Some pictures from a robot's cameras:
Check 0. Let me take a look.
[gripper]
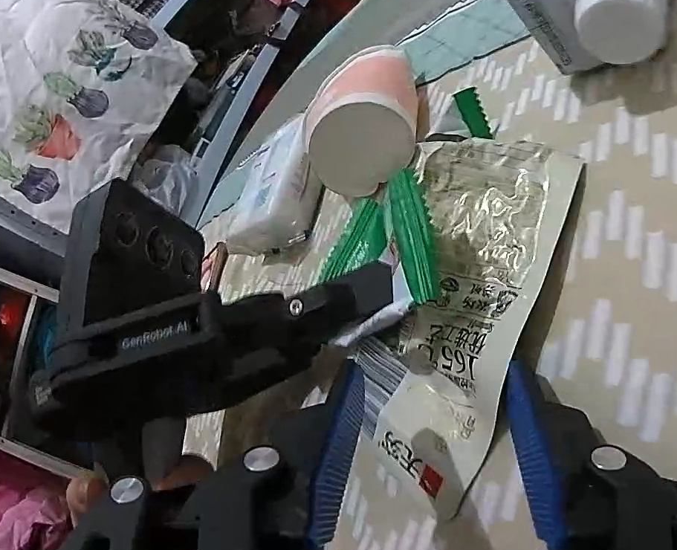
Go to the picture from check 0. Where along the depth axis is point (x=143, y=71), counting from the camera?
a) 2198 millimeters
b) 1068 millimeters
b) 1068 millimeters
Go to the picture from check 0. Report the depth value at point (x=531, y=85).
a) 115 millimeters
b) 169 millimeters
b) 169 millimeters
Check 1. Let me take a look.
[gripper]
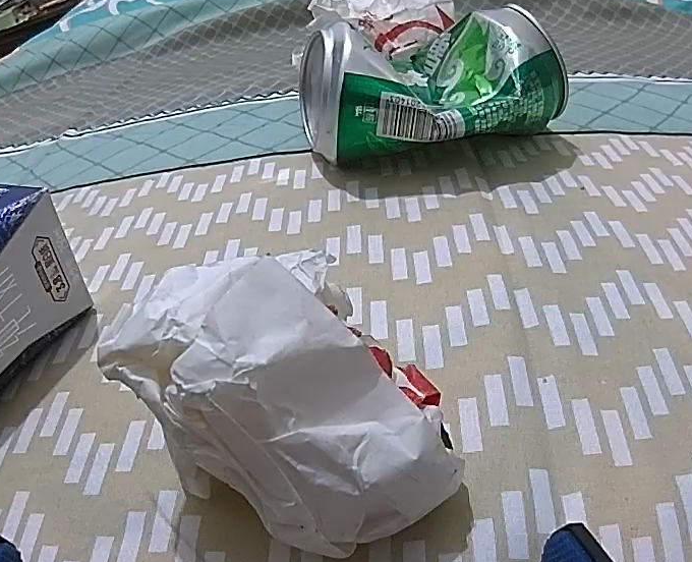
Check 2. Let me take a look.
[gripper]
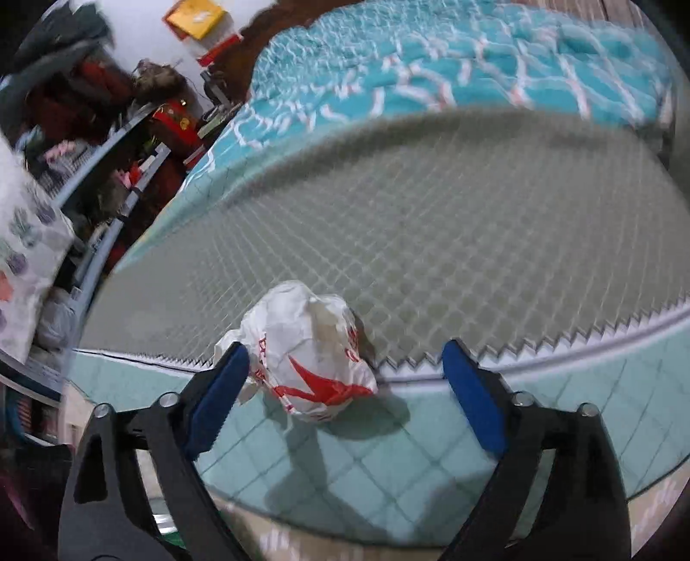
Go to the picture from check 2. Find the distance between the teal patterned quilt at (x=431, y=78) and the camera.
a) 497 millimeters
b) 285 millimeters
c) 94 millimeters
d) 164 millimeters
b) 285 millimeters
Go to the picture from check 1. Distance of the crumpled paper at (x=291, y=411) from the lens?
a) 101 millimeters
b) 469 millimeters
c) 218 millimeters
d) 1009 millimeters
a) 101 millimeters
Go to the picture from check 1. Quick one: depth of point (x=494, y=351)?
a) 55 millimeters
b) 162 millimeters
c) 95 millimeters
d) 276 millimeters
b) 162 millimeters
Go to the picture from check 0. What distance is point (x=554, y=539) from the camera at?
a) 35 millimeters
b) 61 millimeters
b) 61 millimeters
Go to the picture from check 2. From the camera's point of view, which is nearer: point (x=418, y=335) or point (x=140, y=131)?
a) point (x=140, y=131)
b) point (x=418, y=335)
b) point (x=418, y=335)
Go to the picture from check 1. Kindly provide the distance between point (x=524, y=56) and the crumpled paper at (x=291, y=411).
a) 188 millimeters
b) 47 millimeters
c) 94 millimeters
a) 188 millimeters
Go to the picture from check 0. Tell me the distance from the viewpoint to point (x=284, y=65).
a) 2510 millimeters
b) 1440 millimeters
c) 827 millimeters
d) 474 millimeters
b) 1440 millimeters
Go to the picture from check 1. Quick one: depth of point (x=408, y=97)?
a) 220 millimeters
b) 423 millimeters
a) 220 millimeters
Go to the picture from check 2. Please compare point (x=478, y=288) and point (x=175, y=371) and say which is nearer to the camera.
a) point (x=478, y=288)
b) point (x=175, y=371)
a) point (x=478, y=288)
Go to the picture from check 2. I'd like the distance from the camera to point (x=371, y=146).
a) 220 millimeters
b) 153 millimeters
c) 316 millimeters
a) 220 millimeters
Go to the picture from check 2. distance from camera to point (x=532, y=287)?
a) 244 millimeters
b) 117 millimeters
b) 117 millimeters
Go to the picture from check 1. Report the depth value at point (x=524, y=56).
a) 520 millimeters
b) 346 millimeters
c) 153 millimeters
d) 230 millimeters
d) 230 millimeters
